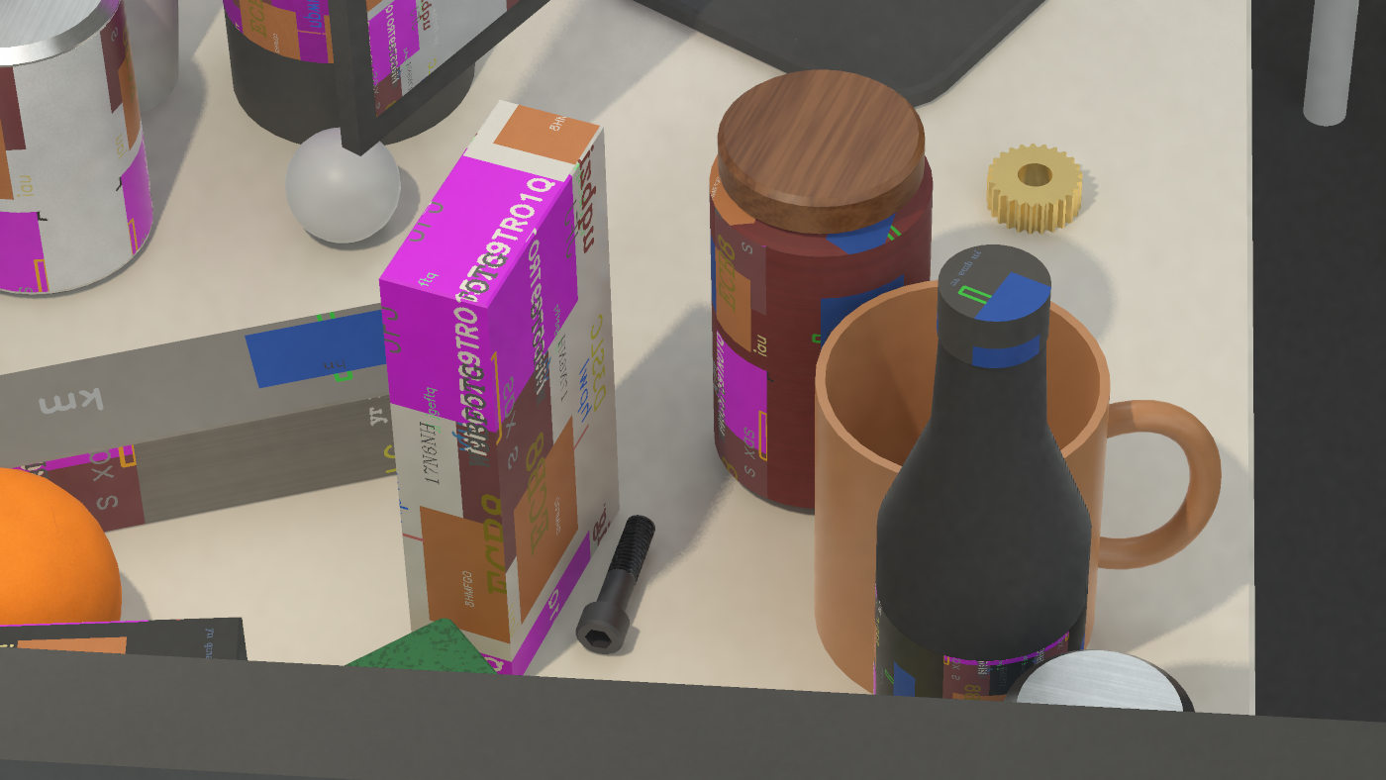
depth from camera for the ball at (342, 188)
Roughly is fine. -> 1.5 m
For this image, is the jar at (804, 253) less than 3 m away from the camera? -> Yes
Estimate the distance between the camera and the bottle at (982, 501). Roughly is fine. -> 1.2 m
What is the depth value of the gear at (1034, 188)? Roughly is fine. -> 1.5 m
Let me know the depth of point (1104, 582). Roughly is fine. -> 1.4 m
